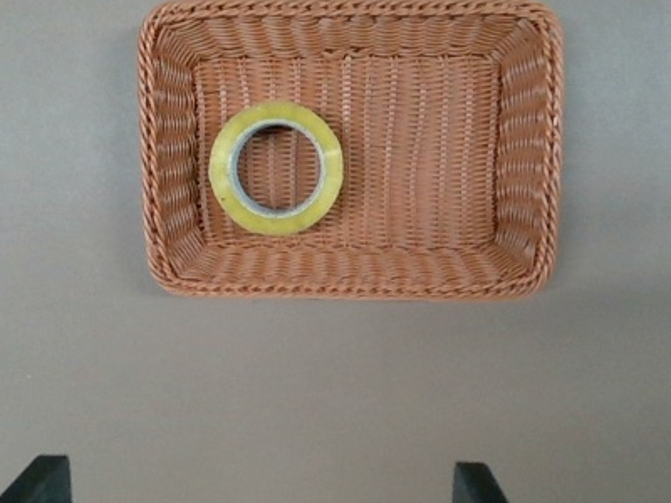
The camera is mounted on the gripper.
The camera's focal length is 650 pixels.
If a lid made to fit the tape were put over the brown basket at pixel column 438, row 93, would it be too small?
yes
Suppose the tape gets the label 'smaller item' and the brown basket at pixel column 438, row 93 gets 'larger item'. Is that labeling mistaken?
no
